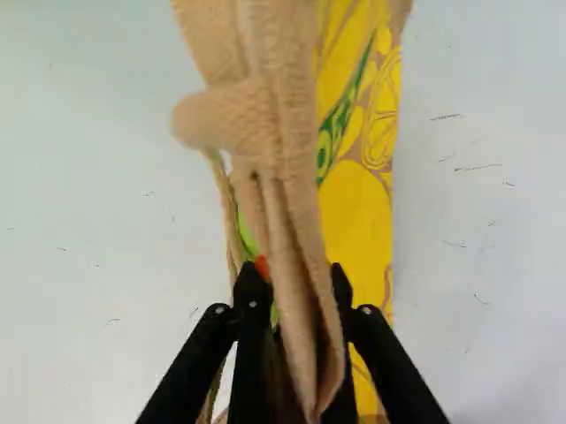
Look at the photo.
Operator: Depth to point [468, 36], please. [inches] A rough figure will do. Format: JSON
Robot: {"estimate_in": 11}
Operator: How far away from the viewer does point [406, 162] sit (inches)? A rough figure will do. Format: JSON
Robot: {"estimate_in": 12}
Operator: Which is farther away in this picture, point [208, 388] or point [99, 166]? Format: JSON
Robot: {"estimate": "point [99, 166]"}
